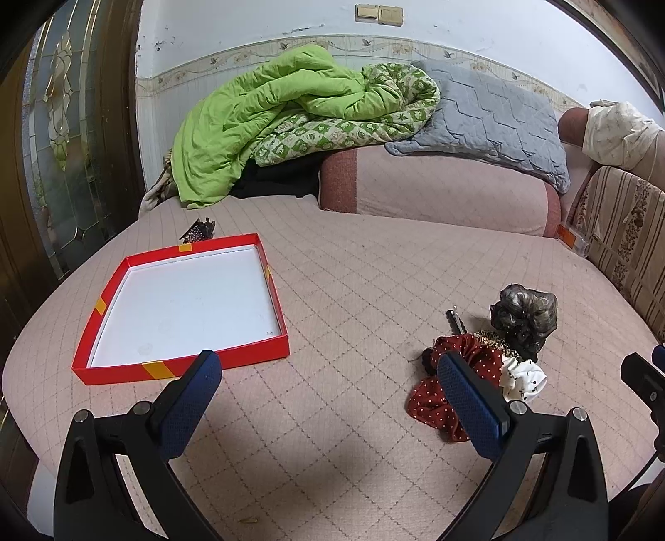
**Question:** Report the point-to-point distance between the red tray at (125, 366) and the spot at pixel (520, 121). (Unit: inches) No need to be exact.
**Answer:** 42 in

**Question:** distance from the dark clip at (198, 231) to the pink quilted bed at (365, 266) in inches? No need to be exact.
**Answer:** 13 in

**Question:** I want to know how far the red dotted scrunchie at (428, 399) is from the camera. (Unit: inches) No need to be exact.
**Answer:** 8 in

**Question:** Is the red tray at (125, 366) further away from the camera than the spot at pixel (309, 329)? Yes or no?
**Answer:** no

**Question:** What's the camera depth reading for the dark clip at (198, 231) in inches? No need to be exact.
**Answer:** 17 in

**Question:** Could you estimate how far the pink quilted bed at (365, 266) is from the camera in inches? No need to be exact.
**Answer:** 16 in

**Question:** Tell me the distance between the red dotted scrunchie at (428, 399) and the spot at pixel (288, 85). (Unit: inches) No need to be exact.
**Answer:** 30 in

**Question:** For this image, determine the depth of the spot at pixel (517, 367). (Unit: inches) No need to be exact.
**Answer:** 7 in

